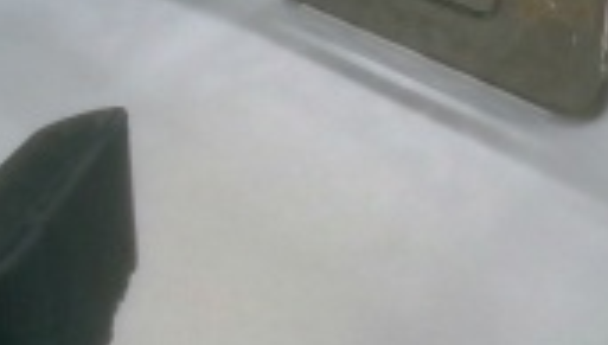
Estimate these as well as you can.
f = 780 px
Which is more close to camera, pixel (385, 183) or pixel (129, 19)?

Pixel (385, 183).

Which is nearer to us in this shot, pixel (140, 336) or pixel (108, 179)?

Pixel (108, 179).

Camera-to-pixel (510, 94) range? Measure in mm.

270 millimeters.

